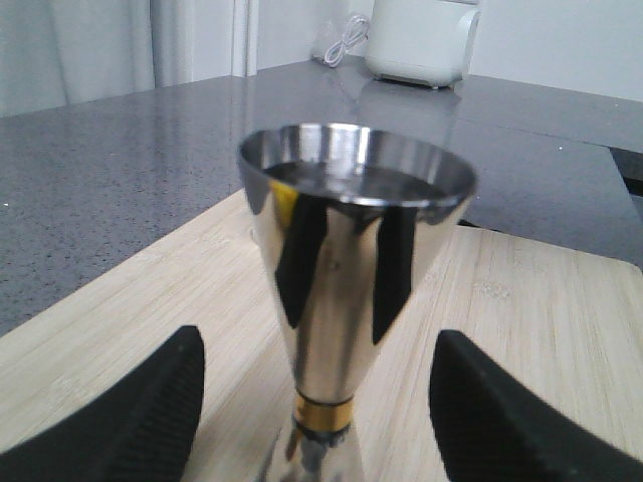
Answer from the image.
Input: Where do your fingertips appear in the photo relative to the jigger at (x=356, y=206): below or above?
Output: below
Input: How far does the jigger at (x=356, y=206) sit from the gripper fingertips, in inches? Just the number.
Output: 2
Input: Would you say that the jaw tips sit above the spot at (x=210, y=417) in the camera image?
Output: yes
